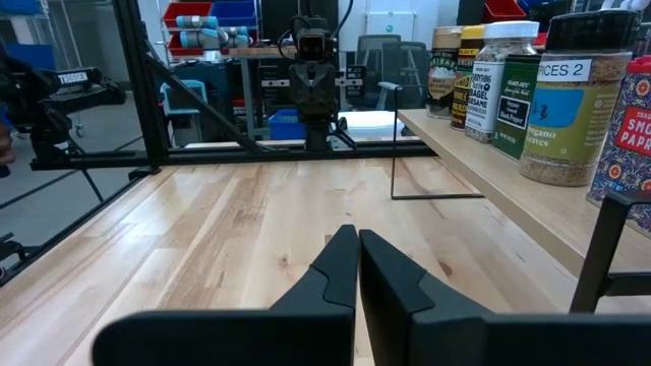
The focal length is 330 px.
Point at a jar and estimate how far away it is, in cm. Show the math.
Position in the image: (510, 36)
Edge pixels: (480, 141), (516, 22)
Apparent size = √((516 − 480)² + (141 − 22)²) = 124 px
Actual size ≈ 10.8 cm
Depth = focal length × actual size / apparent size = 330 × 10.8 / 124 = 28.7 cm
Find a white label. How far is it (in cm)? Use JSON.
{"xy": [556, 71], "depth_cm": 19.9}
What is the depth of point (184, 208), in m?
0.537
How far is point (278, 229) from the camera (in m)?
0.468
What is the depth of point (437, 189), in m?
0.582
